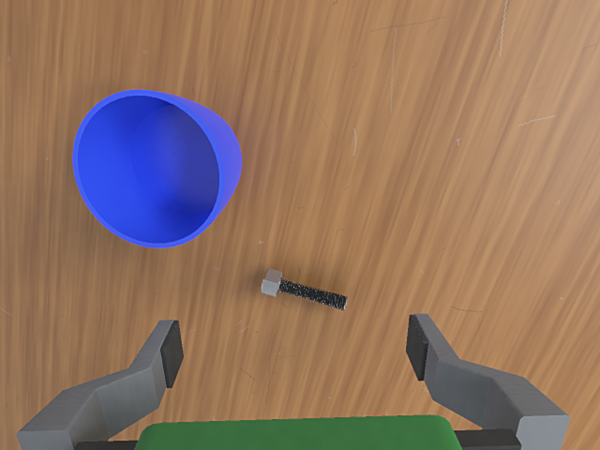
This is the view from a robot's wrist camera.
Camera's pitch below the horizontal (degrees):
72
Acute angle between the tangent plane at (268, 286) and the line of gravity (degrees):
89
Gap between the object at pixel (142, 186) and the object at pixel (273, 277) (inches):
1.5
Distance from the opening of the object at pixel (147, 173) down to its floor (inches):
1.3
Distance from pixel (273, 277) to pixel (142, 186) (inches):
3.0
